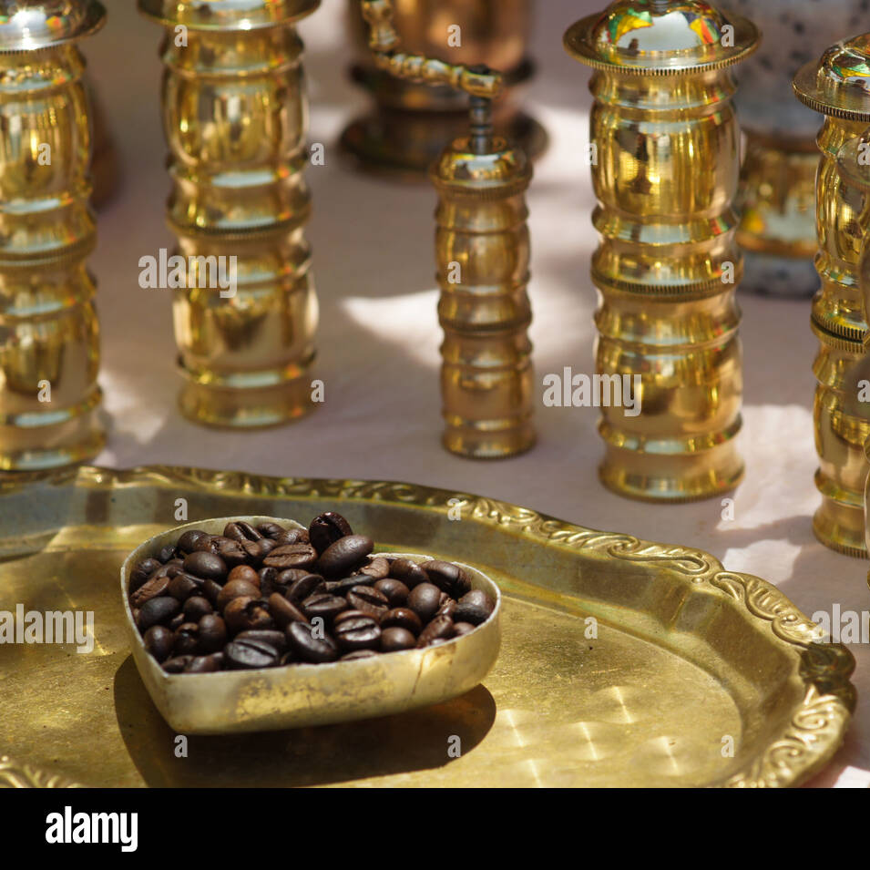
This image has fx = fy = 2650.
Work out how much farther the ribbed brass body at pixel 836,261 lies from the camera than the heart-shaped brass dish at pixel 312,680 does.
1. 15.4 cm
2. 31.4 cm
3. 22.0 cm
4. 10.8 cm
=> 4
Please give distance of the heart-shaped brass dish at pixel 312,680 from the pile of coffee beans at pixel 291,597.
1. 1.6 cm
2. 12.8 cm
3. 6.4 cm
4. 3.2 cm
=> 4
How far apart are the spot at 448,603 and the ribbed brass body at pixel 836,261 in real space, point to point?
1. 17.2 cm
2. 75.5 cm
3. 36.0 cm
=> 1
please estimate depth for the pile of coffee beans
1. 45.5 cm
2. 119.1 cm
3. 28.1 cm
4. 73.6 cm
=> 4
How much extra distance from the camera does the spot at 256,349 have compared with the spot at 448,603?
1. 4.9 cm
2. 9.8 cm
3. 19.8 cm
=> 3
